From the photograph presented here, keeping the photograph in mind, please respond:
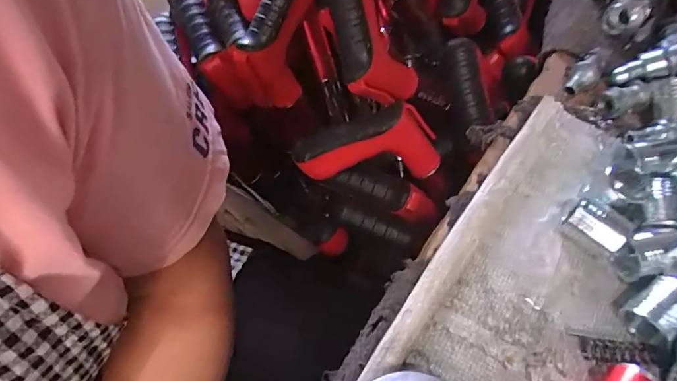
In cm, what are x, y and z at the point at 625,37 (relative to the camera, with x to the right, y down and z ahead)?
(23.0, -12.2, 35.6)

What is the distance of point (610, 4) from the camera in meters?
0.36

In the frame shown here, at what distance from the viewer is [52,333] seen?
185 millimetres

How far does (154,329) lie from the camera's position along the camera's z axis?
31.2 cm

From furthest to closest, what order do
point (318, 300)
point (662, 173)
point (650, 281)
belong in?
point (318, 300) → point (662, 173) → point (650, 281)

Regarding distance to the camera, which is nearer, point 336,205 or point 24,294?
point 24,294

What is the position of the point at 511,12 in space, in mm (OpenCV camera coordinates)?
(187, -191, 478)

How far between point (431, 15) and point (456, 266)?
0.948 feet

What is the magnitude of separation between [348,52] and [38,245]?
262 mm

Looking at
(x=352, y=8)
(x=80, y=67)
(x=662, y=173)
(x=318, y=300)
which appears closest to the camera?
(x=80, y=67)

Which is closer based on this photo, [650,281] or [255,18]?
[650,281]

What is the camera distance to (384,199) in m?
0.42

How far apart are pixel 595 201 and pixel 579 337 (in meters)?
0.08

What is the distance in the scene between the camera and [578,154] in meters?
0.32

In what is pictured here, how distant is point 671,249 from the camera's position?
261 millimetres

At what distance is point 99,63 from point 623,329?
1.000 ft

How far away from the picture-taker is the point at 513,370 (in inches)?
10.04

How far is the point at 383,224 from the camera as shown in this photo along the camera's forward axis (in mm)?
436

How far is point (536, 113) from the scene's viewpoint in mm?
314

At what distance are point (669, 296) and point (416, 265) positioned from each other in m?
0.14

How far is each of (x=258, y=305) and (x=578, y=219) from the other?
0.897ft

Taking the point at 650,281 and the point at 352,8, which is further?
the point at 352,8

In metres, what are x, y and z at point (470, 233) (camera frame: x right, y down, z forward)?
(0.082, 0.027, 0.278)
